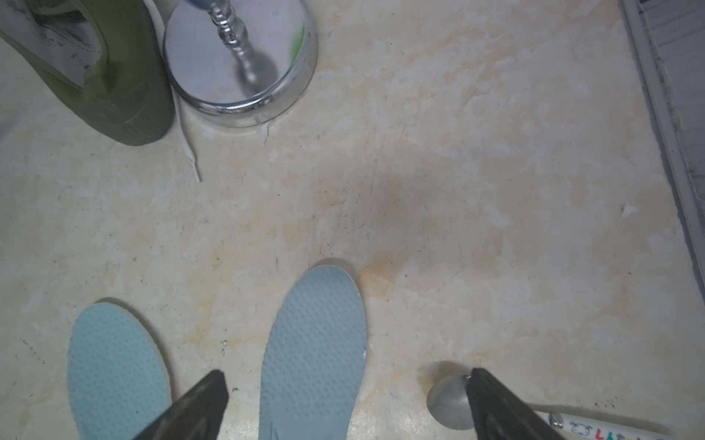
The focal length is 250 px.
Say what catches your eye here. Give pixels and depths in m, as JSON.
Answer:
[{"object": "spoon", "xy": [448, 403], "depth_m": 0.174}]

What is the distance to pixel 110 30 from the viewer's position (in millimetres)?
197

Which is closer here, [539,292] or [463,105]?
[539,292]

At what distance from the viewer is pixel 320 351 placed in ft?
0.67

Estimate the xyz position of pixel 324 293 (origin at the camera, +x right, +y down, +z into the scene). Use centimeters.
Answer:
(-2.1, 4.8, 20.7)

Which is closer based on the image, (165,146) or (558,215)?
(558,215)

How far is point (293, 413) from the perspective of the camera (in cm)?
20.0

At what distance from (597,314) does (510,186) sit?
112 mm

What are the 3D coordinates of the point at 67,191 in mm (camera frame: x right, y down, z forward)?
(-277, -38, 243)

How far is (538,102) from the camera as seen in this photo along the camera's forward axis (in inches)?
8.55

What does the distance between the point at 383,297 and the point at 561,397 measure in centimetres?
14.9

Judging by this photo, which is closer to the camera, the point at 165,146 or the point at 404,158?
the point at 404,158

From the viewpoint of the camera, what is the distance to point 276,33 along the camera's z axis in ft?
0.71

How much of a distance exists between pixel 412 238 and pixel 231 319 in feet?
0.55

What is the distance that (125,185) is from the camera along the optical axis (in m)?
0.24

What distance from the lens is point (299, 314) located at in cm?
20.7

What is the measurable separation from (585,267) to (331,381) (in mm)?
221

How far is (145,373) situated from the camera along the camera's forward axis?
0.21m
